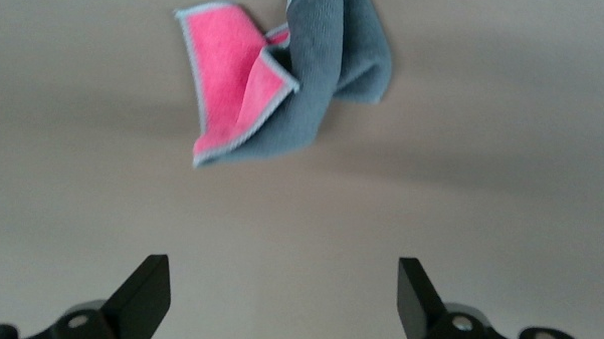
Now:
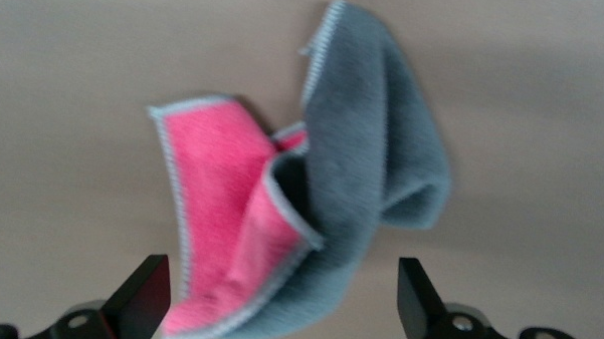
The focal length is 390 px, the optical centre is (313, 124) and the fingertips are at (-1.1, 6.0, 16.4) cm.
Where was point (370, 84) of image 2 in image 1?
out of view
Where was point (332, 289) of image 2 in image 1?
[306, 123]
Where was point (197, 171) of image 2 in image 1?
[211, 56]
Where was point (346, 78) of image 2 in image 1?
out of view
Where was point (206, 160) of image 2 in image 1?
[217, 48]
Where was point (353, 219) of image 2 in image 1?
[320, 75]
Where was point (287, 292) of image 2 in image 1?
[276, 121]
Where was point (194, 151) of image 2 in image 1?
[208, 42]
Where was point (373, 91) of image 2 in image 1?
out of view
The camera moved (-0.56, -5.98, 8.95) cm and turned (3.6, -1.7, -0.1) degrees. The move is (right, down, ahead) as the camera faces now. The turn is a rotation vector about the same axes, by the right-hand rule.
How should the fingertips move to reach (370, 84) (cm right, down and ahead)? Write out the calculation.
Match in image 1: out of view, so can't triangulate
Depth by eye ≈ 18.9 cm
Right of the camera = (x - centre x) * depth / focal length = (370 - 313) * 18.9 / 390 = 2.8 cm
Down from the camera = (y - centre y) * depth / focal length = (84 - 124) * 18.9 / 390 = -1.9 cm
Offset = (right, down, depth) - fingertips = (2.8, -1.9, 18.9) - (-1.1, 6.0, 16.4) = (3.9, -7.9, 2.5) cm
Between the fingers? no
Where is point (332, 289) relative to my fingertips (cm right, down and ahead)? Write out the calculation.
Match in image 1: (306, 123)
Lens distortion: small
Corrected for the turn = (306, 123) rotated by (-3.6, 1.7, 0.1) degrees = (318, 148)
Parallax in y = 148 - 289 = -141 px
Pixels from centre = 148 - 124 = 24 px
Depth = (focal length * move down - pixels from centre * move ahead) / parallax = (390 * (-5.98) - 24 * 8.95) / (-141) = (-2332.2 - 214.8) / (-141) = -2547 / (-141) = 18.1 cm
Right of the camera = (x - centre x) * depth / focal length = (332 - 313) * 18.1 / 390 = 0.9 cm
Down from the camera = (y - centre y) * depth / focal length = (289 - 124) * 18.1 / 390 = 7.7 cm
Offset = (right, down, depth) - fingertips = (0.9, 7.7, 18.1) - (-1.1, 6.0, 16.4) = (2.0, 1.7, 1.7) cm
Between the fingers? no
